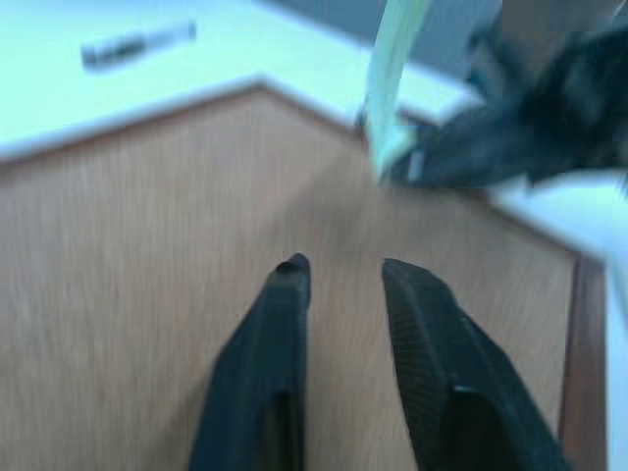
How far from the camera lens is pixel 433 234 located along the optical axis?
0.238 m

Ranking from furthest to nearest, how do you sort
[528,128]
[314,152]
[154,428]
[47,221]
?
[314,152] > [47,221] > [528,128] > [154,428]

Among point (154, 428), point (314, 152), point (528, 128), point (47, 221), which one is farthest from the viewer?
point (314, 152)

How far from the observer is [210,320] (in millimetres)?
156

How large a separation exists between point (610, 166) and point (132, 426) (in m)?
0.186

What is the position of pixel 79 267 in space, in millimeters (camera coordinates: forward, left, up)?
(159, 97, -12)

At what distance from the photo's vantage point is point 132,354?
13.7 centimetres

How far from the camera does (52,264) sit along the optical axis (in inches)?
6.18

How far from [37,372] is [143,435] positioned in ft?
0.137

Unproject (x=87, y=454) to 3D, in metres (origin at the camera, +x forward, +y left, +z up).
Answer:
(0.112, 0.066, -0.064)

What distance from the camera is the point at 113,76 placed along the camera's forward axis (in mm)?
292

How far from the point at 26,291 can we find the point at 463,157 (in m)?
0.171

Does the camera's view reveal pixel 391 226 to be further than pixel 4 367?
Yes

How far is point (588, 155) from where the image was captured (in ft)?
0.443

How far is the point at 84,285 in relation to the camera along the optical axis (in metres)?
0.153

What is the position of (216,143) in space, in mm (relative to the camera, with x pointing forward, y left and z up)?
(255, 64, 63)

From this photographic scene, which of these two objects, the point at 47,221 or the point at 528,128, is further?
the point at 47,221

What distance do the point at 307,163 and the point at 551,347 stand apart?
0.586ft

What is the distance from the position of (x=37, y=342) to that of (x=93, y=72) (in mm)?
237

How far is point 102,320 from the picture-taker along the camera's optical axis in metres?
0.144

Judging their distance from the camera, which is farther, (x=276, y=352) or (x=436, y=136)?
(x=436, y=136)

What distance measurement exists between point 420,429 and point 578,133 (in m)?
0.122

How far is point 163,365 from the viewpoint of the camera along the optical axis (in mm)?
138
